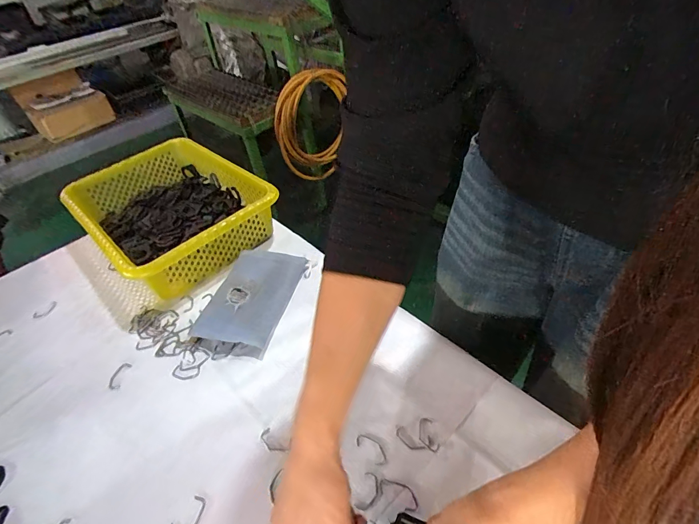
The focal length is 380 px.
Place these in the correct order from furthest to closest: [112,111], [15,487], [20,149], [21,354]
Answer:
[112,111], [20,149], [21,354], [15,487]

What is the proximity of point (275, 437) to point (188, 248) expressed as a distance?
0.941ft

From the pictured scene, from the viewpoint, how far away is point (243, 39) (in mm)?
1957

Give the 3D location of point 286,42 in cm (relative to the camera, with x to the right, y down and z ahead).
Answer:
(-20.7, -72.0, 125.2)

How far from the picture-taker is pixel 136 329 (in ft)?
1.79

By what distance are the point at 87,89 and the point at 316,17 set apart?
1815 mm

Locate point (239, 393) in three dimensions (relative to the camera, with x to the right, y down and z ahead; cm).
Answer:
(-13.3, 15.9, 46.4)

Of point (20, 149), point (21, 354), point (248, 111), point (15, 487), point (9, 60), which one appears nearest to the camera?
point (15, 487)

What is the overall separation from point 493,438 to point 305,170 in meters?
1.30

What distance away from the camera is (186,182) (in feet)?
2.55

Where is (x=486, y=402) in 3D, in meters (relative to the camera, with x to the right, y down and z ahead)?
(0.151, 0.154, 0.419)

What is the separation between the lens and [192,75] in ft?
6.76

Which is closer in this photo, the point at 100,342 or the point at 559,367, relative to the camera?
the point at 559,367

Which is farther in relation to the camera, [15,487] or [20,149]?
[20,149]

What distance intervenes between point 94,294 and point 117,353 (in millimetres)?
148

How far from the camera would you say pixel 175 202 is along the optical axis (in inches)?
28.97

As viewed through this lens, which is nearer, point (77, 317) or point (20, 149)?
point (77, 317)

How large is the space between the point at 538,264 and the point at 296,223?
1.20 m

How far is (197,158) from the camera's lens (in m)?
0.79

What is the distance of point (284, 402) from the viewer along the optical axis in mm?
443

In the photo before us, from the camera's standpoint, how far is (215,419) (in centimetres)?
44.3

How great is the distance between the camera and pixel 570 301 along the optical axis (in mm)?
426

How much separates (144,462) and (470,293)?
16.97 inches
